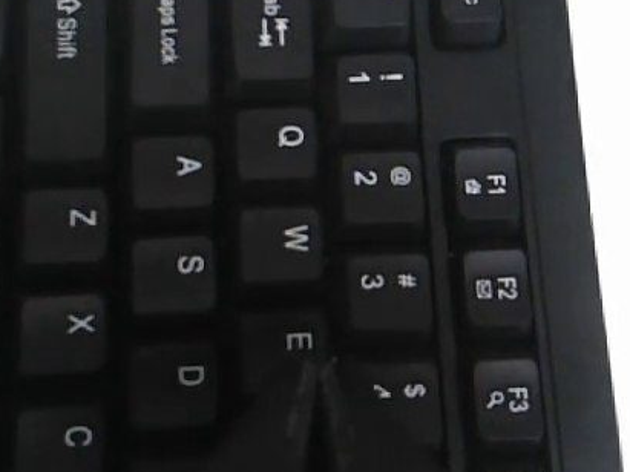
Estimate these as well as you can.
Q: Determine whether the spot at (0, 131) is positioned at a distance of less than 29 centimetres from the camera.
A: Yes
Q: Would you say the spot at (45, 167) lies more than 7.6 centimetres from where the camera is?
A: Yes
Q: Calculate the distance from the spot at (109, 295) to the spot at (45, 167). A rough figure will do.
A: 3 centimetres
